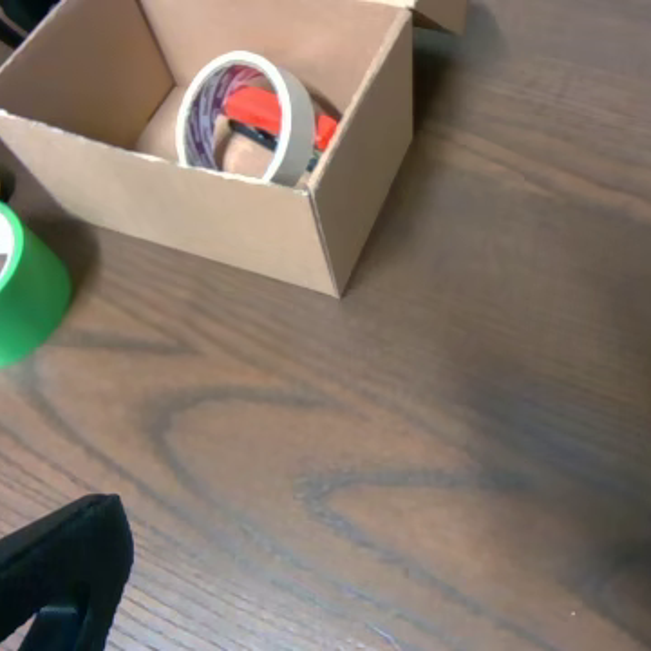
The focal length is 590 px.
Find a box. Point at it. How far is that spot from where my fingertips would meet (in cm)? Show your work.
Where the fingertips would meet: at (402, 538), depth ~ 9.5 cm
Box: at (76, 102), depth ~ 35.3 cm
Forward = object depth - fingertip depth = 35.3 - 9.5 = 25.8 cm
Right of the fingertips ~ -19.8 cm
Down from the fingertips ~ -16.9 cm
Straight-line distance = sqrt(forward**2 + right**2 + down**2) = sqrt(25.8**2 + (-19.8)**2 + (-16.9)**2) = 36.7 cm
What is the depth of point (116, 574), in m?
0.093
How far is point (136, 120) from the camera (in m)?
0.405
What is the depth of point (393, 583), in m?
0.280
